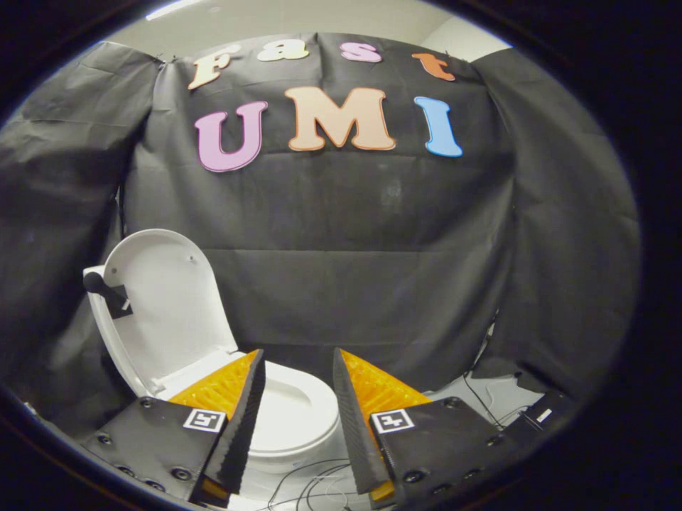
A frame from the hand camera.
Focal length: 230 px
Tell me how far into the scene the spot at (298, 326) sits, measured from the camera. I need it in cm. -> 79.8 centimetres.
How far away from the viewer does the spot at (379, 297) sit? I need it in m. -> 0.796 metres.
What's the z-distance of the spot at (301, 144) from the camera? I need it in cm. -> 66.2 centimetres.
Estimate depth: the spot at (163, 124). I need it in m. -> 0.612 metres.
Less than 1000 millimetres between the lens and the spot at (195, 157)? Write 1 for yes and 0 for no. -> 1
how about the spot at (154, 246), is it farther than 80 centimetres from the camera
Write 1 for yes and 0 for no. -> 0
